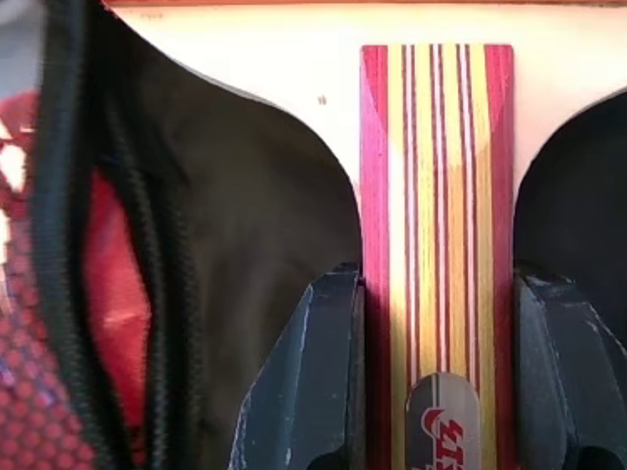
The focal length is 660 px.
**Estimate the camera's range to point (107, 266).**
The distance from the camera to point (107, 266) is 0.158 metres.

**Estimate the camera's range to point (241, 328).**
The distance from the camera to point (241, 328) is 0.150 metres.

**Estimate the camera's range to point (259, 194).**
The distance from the camera to point (259, 194) is 0.155 metres.

**Estimate the camera's range to point (560, 265).**
The distance from the camera to point (560, 265) is 0.139 metres.

**Estimate the camera's range to point (582, 405).**
The distance from the camera to point (582, 405) is 0.080 metres.

